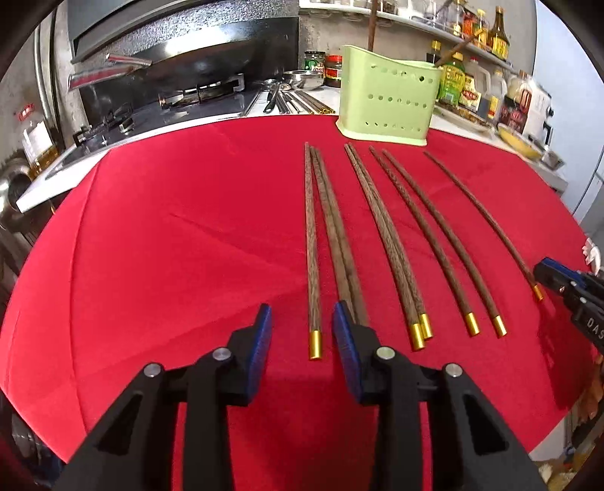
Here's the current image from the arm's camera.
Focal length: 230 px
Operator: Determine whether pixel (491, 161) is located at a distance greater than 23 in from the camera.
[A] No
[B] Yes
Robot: [A]
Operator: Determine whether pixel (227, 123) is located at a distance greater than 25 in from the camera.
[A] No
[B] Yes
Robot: [A]
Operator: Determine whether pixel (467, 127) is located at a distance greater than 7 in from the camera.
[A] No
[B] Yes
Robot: [B]
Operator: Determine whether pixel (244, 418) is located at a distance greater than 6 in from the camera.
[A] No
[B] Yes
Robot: [A]
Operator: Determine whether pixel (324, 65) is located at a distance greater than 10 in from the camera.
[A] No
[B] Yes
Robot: [B]
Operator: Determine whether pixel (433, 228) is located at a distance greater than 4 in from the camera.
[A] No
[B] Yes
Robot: [B]
